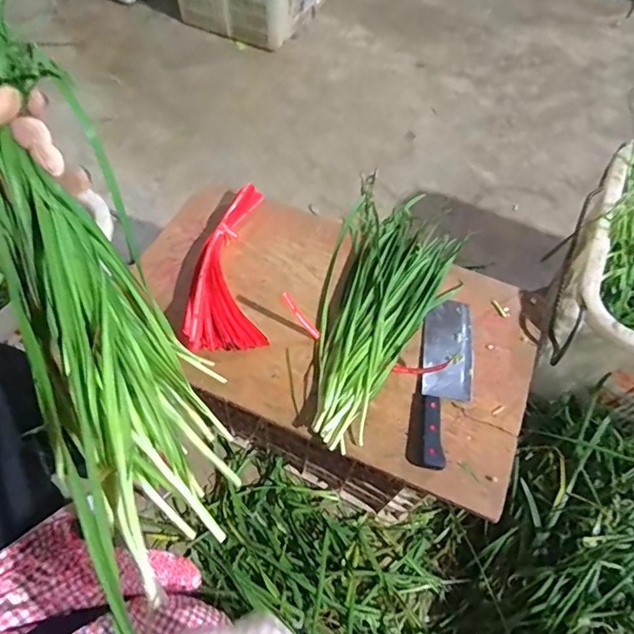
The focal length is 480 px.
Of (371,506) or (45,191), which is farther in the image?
(371,506)

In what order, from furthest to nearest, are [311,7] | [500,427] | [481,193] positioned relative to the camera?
1. [311,7]
2. [481,193]
3. [500,427]

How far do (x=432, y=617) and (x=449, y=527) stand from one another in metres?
0.144

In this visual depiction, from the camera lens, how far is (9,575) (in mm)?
413

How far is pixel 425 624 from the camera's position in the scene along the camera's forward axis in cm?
74.8

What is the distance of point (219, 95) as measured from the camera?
5.083ft

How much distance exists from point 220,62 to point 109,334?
161.3 cm

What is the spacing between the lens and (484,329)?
739mm

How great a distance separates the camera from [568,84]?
1672 millimetres

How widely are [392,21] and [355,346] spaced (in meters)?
1.622

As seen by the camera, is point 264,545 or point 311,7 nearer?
point 264,545

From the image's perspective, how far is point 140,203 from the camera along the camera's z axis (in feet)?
4.091

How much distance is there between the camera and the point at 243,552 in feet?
2.537

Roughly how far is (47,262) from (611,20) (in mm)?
2322

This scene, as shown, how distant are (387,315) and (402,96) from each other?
113.4cm

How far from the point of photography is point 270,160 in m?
1.373

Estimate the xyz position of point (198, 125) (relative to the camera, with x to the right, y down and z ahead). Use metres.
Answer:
(-0.359, -0.573, 1.453)

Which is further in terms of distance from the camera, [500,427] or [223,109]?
[223,109]

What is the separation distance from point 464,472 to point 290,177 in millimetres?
970

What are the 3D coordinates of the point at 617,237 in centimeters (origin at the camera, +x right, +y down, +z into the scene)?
(50.4, -13.2, 84.5)

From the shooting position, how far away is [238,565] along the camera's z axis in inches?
30.01

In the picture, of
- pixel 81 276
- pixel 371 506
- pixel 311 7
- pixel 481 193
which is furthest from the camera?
pixel 311 7

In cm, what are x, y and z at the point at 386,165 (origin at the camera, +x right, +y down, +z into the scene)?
(19.5, -43.0, 140.0)
